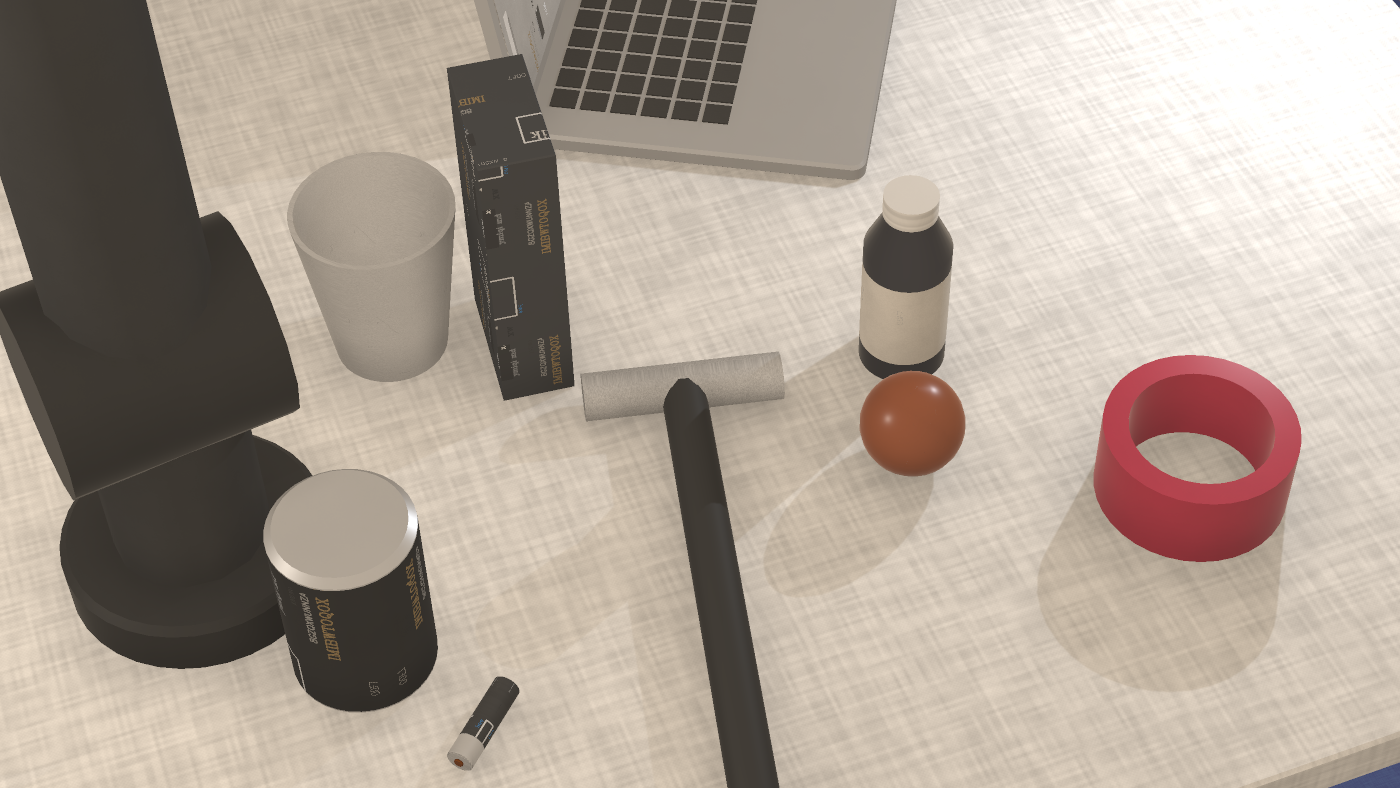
Guess how far the box at (513, 224) is from the lens. Use m.

About 1.30 m from the camera.

Depth to the bottle at (905, 281), please. Use m.

Around 1.34 m.

dist the cup at (377, 228) to the box at (513, 224) in m?

They're about 0.14 m apart.

What's the camera depth reading for the spot at pixel (578, 639) in m?

Close to 1.29 m.

Is the spot at pixel (562, 191) nearer to the camera than the spot at pixel (293, 538), or the other way round?

I'd say the spot at pixel (293, 538).

Checking: how far is the bottle at (905, 281) from the spot at pixel (562, 191) in m?

It's about 0.26 m.

